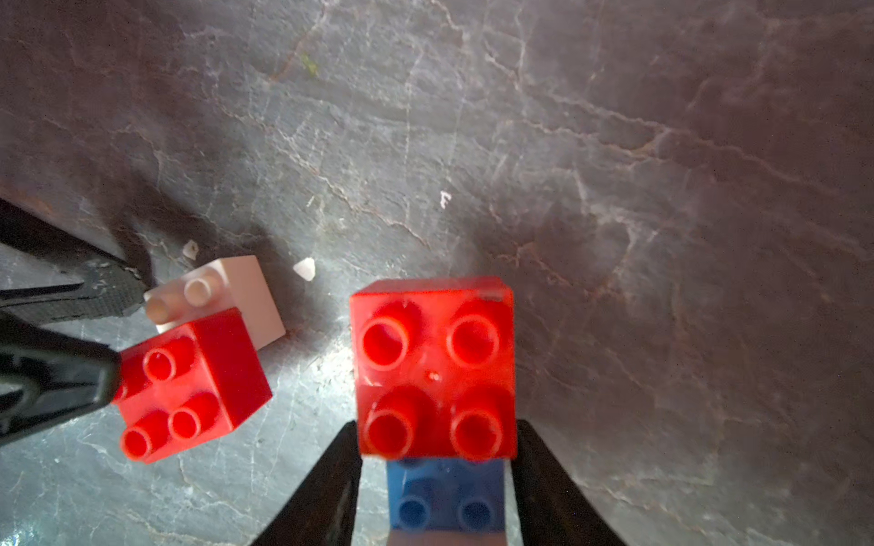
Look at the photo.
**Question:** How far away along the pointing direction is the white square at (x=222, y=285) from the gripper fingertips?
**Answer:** Around 2.6 centimeters.

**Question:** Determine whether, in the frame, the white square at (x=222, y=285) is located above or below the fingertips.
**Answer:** Above.

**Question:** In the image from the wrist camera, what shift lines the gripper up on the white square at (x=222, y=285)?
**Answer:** 7.1 centimeters to the left; 3.7 centimeters up.

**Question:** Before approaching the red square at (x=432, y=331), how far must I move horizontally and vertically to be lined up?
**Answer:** 0.0 centimeters to the left; 5.2 centimeters up.

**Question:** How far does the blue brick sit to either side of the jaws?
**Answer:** 0.3 centimeters to the right.

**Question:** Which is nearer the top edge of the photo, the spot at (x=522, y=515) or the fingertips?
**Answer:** The fingertips.

